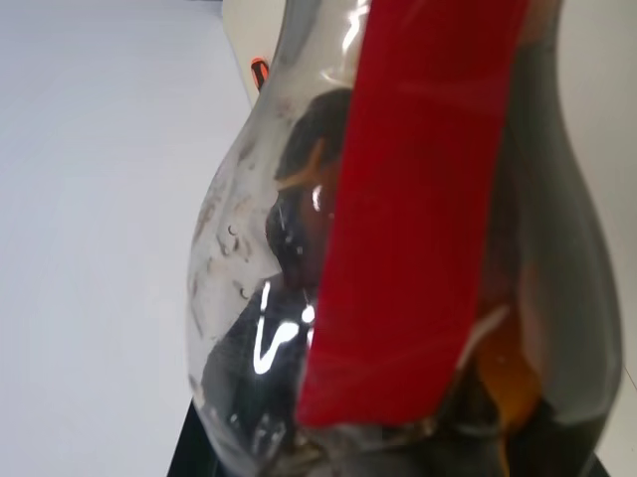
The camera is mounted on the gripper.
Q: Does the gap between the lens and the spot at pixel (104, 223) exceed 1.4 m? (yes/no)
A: No
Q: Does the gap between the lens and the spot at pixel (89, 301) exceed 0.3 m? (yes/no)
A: Yes
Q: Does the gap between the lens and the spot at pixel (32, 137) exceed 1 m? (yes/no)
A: No
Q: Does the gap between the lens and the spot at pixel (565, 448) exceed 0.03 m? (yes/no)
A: Yes
